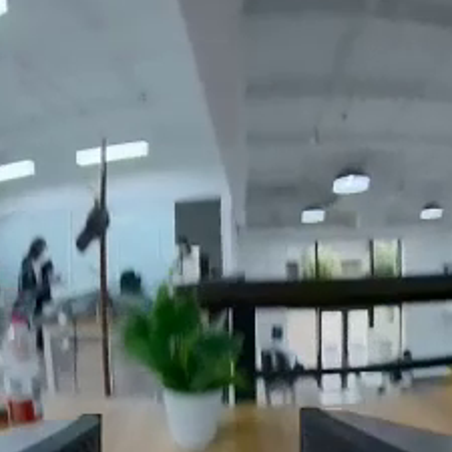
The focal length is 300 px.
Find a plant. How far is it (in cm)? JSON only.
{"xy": [189, 352], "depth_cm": 46.6}
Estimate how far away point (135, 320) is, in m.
0.526
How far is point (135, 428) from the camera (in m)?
0.557
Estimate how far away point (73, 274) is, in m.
5.738
